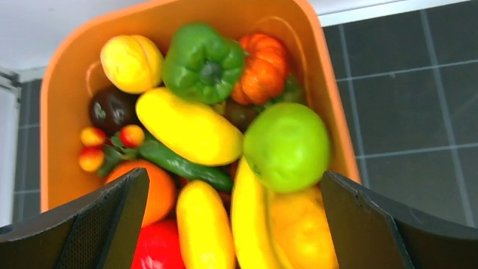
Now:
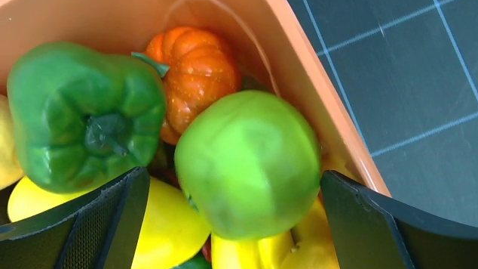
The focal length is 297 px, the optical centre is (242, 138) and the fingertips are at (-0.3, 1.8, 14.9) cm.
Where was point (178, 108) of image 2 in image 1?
[248, 76]
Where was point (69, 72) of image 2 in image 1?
[208, 36]
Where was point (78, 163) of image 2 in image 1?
[193, 82]
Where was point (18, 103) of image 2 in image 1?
[180, 43]
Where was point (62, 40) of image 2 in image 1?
[205, 21]
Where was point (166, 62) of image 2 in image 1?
[248, 50]
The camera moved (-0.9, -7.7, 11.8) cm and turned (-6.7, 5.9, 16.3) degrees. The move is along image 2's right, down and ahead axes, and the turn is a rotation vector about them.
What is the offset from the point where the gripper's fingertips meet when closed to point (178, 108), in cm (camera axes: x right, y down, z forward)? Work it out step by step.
Match in image 1: (248, 76)
Lens distortion: small
Without the rotation = (248, 76) rotated by (6.7, -5.9, -16.3) degrees = (194, 44)
Parallax in y = 44 - 108 = -64 px
Pixels from centre = 44 - 138 = -94 px
Depth = (focal length * move down - pixels from centre * move ahead) / parallax = (297 * (-7.7) - (-94) * 11.8) / (-64) = (-2286.9 - (-1109.2)) / (-64) = -1177.7 / (-64) = 18.4 cm
Right of the camera = (x - centre x) * depth / focal length = (178 - 242) * 18.4 / 297 = -4.0 cm
Down from the camera = (y - centre y) * depth / focal length = (108 - 138) * 18.4 / 297 = -1.9 cm
From the fingertips = (right, down, depth) - fingertips = (-4.0, -1.9, 18.4) - (-0.3, 1.8, 14.9) = (-3.7, -3.7, 3.5) cm
Between the fingers? no
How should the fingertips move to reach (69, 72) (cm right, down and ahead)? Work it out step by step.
Match in image 1: (208, 36)
Lens distortion: small
Without the rotation = (208, 36) rotated by (6.7, -5.9, -16.3) degrees = (140, 12)
Parallax in x = 140 - 69 = 71 px
Pixels from centre = 140 - 242 = -102 px
Depth = (focal length * move right - pixels from centre * move ahead) / parallax = (297 * (-0.9) - (-102) * 11.8) / 71 = (-267.3 - (-1203.6)) / 71 = 936.3 / 71 = 13.2 cm
Right of the camera = (x - centre x) * depth / focal length = (69 - 242) * 13.2 / 297 = -7.7 cm
Down from the camera = (y - centre y) * depth / focal length = (72 - 138) * 13.2 / 297 = -2.9 cm
From the fingertips = (right, down, depth) - fingertips = (-7.7, -2.9, 13.2) - (-0.3, 1.8, 14.9) = (-7.4, -4.7, -1.7) cm
Between the fingers? no
